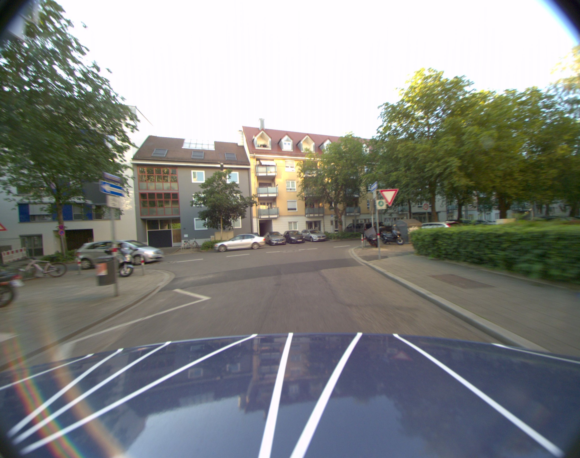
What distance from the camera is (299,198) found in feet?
95.8

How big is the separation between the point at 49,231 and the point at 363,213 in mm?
38104

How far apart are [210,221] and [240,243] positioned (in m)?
5.31

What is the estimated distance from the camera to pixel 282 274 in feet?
24.0

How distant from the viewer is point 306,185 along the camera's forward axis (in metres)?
25.1

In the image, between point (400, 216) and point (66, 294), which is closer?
point (66, 294)

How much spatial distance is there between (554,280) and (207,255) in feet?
55.4

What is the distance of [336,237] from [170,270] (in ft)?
58.1

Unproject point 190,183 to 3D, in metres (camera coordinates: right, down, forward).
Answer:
(-12.22, -5.83, 24.61)

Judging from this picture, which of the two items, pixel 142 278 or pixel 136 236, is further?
pixel 136 236

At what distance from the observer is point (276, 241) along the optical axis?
21.8 metres

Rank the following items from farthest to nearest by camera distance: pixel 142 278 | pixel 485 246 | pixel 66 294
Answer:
pixel 142 278
pixel 66 294
pixel 485 246

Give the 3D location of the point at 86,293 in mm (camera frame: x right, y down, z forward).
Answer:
(-6671, 2030, 6656)

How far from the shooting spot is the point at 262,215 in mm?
27065

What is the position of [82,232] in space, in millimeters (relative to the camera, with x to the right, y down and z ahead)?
(-22594, 154, 22103)

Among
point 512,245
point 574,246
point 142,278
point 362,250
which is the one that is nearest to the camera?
point 574,246

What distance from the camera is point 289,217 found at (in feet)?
94.1

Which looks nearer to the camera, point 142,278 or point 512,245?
point 512,245

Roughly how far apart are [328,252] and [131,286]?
33.0 feet

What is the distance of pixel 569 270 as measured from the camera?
392 cm

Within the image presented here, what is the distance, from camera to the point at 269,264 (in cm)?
993

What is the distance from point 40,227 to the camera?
20275 mm

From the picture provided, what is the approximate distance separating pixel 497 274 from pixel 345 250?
28.9 ft
